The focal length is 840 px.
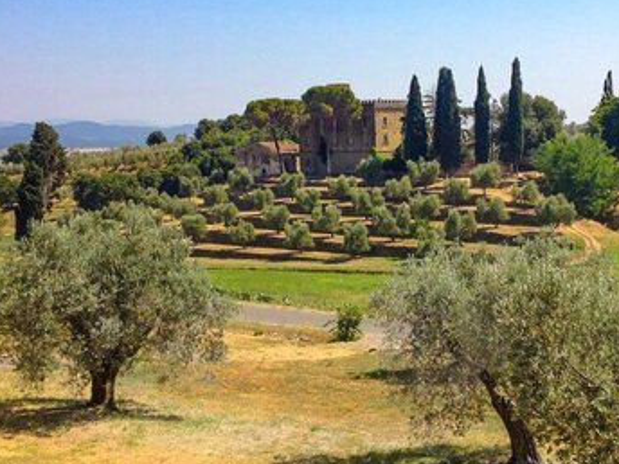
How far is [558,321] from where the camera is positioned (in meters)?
22.2

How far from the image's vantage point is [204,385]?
46423 millimetres

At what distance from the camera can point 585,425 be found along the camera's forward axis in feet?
50.5

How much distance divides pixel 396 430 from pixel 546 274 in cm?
1605

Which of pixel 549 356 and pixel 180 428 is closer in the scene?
pixel 549 356

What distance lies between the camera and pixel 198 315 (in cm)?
3684

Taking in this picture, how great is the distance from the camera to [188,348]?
36706 millimetres

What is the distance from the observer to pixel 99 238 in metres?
37.2

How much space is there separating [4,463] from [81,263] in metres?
9.95

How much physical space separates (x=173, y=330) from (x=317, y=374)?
13773 mm

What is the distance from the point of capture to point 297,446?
3440 cm

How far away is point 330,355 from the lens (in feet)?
176

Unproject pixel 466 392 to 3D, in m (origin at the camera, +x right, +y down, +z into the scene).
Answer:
(5.79, 5.94, 30.29)

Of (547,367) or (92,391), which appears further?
(92,391)

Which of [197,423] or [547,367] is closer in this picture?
[547,367]

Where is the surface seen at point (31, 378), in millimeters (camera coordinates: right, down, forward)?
(-11540, 6172, 36491)

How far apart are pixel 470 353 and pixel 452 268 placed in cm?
654

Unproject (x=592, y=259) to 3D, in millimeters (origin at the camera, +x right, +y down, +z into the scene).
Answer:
(11192, 1090, 32184)

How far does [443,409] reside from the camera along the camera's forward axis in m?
30.8

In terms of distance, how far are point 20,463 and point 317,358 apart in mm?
25828

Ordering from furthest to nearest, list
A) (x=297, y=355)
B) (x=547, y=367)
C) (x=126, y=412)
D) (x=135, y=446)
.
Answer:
(x=297, y=355) → (x=126, y=412) → (x=135, y=446) → (x=547, y=367)

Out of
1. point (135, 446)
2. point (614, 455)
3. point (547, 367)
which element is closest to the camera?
point (614, 455)

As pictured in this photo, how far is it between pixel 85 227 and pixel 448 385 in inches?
710
